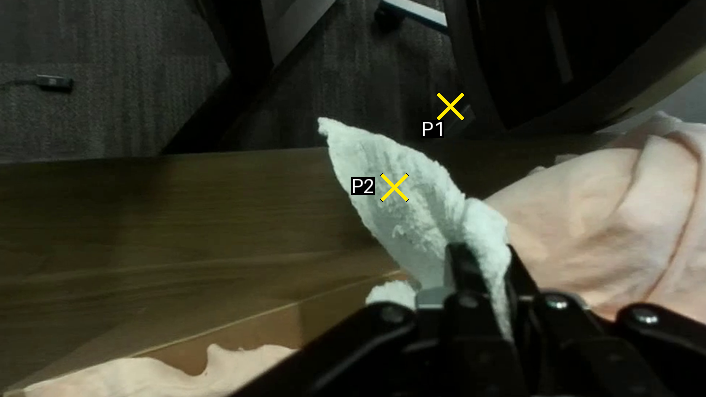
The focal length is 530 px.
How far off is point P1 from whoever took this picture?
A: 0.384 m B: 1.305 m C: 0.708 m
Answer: B
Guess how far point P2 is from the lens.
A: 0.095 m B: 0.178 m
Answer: B
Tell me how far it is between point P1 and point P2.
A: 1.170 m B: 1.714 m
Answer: A
